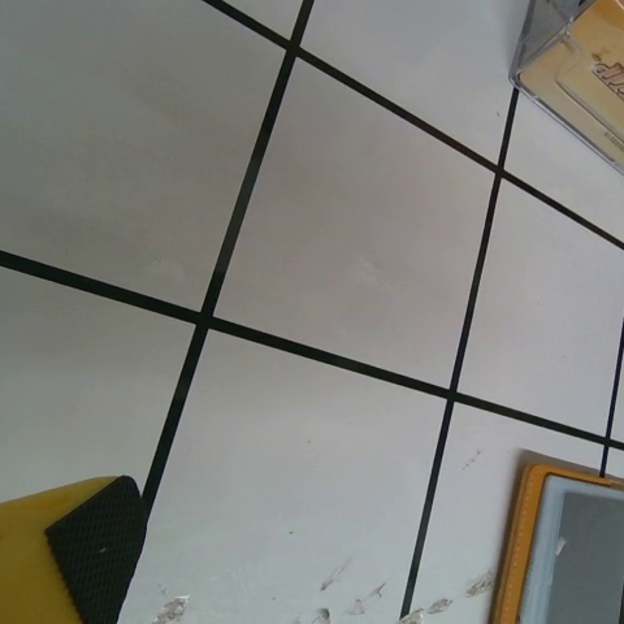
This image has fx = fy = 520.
Is the gripper currently to the right of the holder located at (523, 559), so that it must move left? Yes or no?
no
How far across, left or right, is the grey card located at (594, 538) from the jaws?
Just about 0.093 metres right.
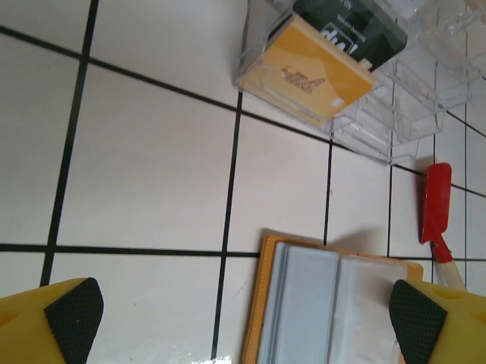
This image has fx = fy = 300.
Is the gripper currently to the right of the credit cards located at (308, 299), so that it must move left? Yes or no?
no
